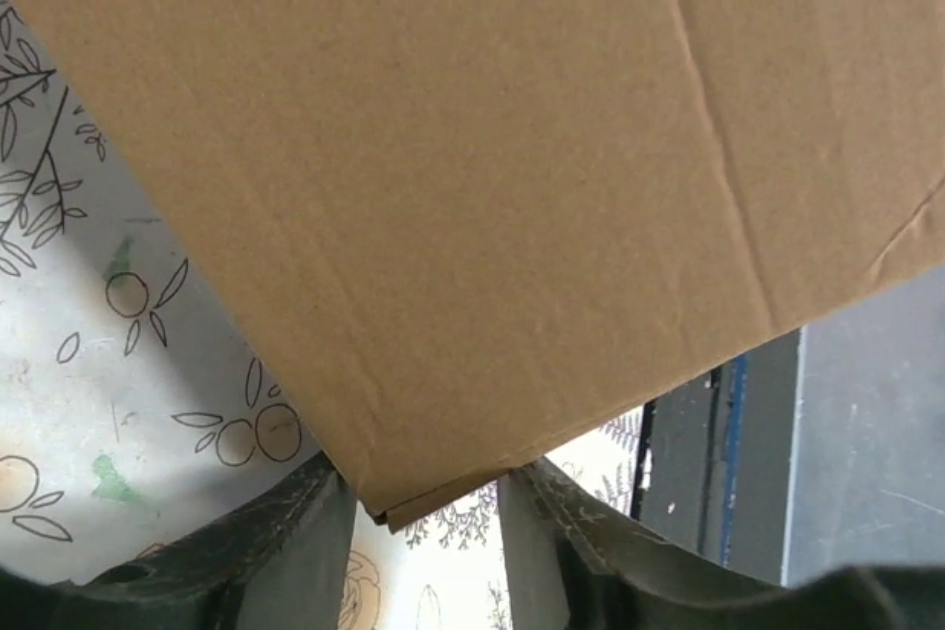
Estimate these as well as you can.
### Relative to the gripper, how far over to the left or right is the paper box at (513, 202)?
Looks like 14 mm to the right.

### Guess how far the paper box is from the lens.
Estimated at 94 mm.

